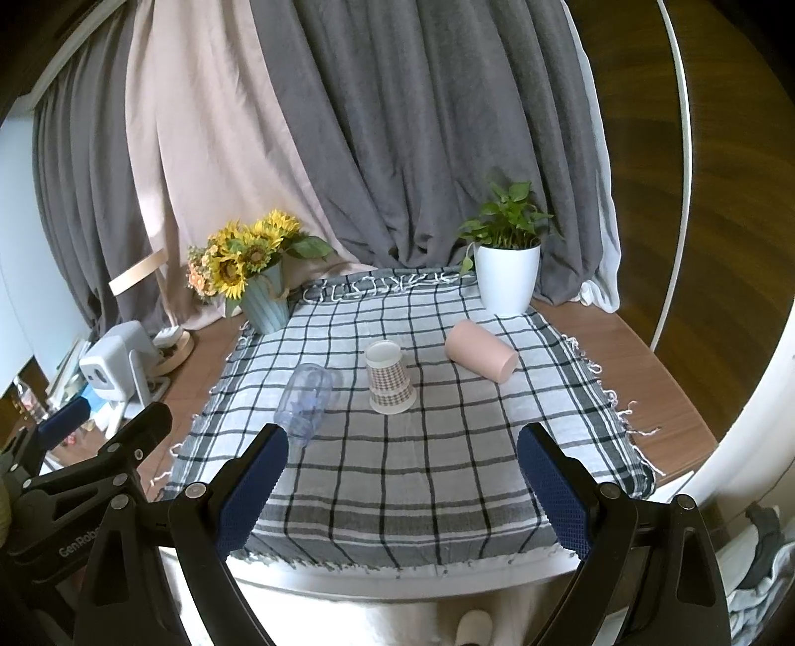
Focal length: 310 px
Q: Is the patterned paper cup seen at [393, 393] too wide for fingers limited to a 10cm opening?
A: no
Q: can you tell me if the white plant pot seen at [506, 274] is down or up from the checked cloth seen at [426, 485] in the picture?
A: up
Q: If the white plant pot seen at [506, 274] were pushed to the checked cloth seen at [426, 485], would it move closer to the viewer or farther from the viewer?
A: closer
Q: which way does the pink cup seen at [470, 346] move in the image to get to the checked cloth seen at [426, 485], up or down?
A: down
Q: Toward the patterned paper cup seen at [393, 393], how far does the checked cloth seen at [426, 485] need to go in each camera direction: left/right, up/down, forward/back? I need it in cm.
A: 4.2cm left, then 10.0cm up, then 8.8cm forward
